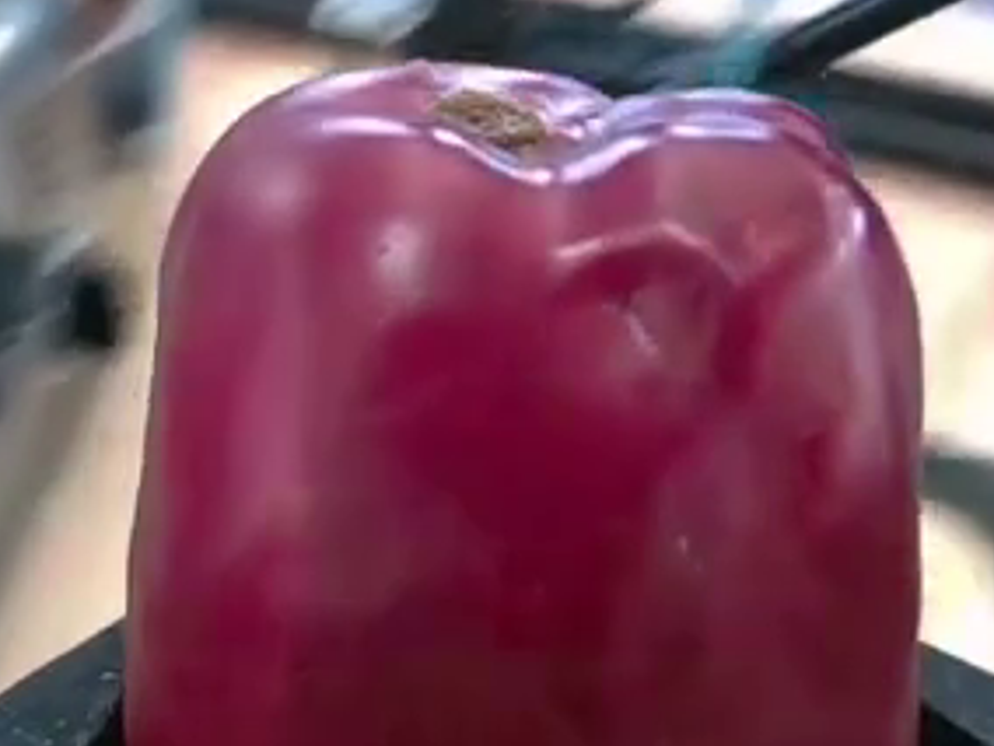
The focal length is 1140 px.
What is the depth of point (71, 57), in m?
0.368
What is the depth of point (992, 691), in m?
0.083
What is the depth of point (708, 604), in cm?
7.0
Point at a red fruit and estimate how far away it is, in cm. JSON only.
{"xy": [523, 565], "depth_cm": 6.9}
